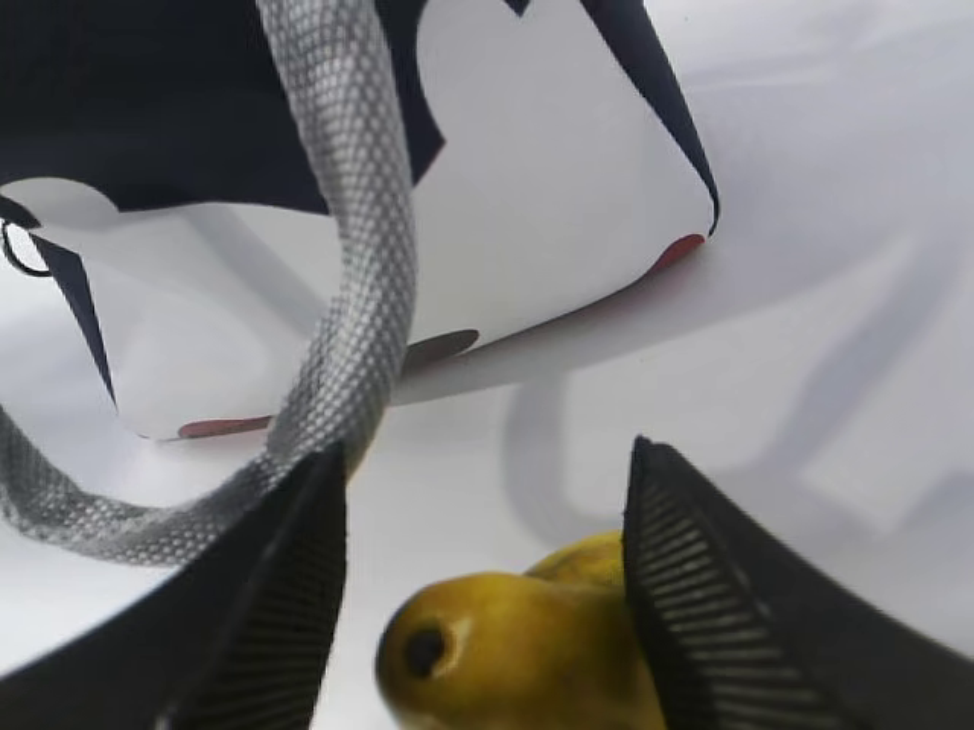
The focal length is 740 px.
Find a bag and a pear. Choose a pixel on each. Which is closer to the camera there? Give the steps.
Bag: at (157, 178), depth ≈ 17.8 cm
Pear: at (533, 650), depth ≈ 10.0 cm
Depths: 10.0 < 17.8
Closer: pear
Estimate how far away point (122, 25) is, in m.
0.13
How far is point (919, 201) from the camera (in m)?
0.24
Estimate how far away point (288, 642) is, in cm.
8.9
